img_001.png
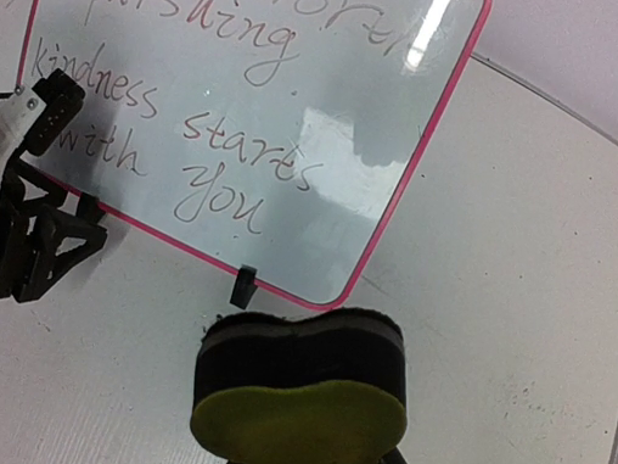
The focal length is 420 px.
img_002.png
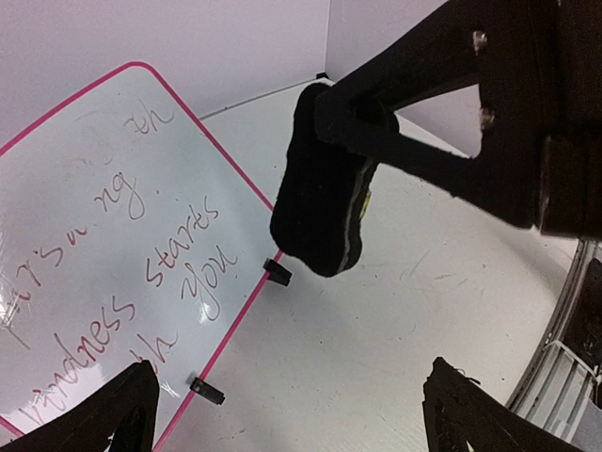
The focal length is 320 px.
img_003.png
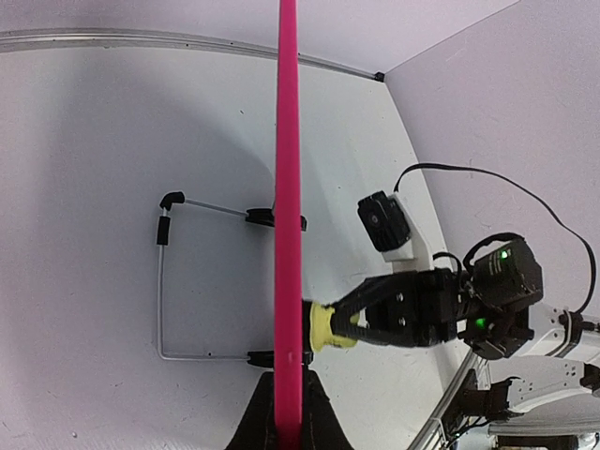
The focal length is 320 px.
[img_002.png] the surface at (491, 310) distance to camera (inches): 13.7
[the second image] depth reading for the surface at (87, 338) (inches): 8.4
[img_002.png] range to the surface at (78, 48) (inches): 16.2
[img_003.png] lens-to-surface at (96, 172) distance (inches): 10.2
